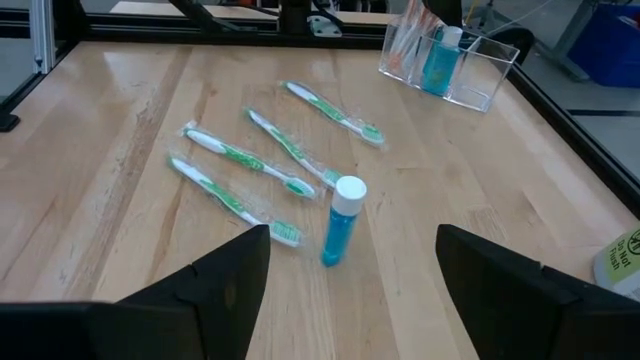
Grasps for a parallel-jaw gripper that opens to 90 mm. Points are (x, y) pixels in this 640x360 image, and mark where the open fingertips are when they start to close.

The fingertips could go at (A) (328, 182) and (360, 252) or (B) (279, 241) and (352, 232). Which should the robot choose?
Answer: A

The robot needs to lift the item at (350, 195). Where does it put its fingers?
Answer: [[316, 209], [373, 221]]

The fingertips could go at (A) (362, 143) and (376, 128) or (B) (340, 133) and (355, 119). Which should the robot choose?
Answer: A

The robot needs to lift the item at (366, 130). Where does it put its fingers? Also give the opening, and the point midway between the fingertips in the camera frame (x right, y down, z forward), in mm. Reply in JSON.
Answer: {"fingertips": [[360, 146], [378, 125]], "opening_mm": 52, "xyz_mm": [59, -57, 405]}

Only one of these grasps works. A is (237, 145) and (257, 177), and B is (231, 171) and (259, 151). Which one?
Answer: B

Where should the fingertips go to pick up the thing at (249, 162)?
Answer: [[237, 170], [257, 153]]

